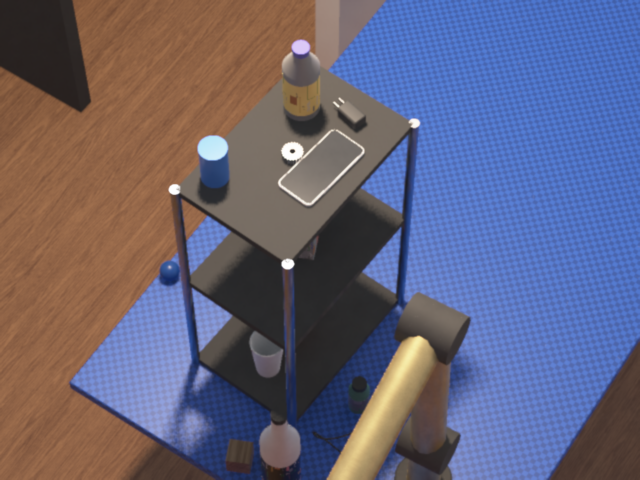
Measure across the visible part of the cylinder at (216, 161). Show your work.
Real span ≈ 4.9 cm
Endpoints: (199, 163), (228, 160)
Apparent span = sqrt((228 - 199)^2 + (163 - 160)^2) = 29 px
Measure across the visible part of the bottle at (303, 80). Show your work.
Real span ≈ 6.4 cm
Endpoints: (282, 80), (319, 80)
Apparent span = 319 - 282 = 37 px
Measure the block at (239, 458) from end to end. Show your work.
Real span ≈ 5.9 cm
Endpoints: (237, 471), (242, 441)
Apparent span = sqrt((242 - 237)^2 + (471 - 441)^2) = 30 px
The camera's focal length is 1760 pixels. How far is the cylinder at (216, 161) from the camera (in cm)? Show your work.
Depth = focal length * real span / apparent span = 1760 * 4.9 / 29 = 297.4 cm
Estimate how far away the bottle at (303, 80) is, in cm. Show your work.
Depth = focal length * real span / apparent span = 1760 * 6.4 / 37 = 304.4 cm
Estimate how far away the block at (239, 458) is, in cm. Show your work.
Depth = focal length * real span / apparent span = 1760 * 5.9 / 30 = 346.1 cm
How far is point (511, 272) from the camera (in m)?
3.702
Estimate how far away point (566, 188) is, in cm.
381.3
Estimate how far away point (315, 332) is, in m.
3.607
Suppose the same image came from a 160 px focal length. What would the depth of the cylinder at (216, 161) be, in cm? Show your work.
Depth = focal length * real span / apparent span = 160 * 4.9 / 29 = 27.0 cm
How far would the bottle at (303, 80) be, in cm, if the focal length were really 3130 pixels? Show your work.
Depth = focal length * real span / apparent span = 3130 * 6.4 / 37 = 541.4 cm
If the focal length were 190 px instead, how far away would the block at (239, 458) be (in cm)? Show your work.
Depth = focal length * real span / apparent span = 190 * 5.9 / 30 = 37.4 cm
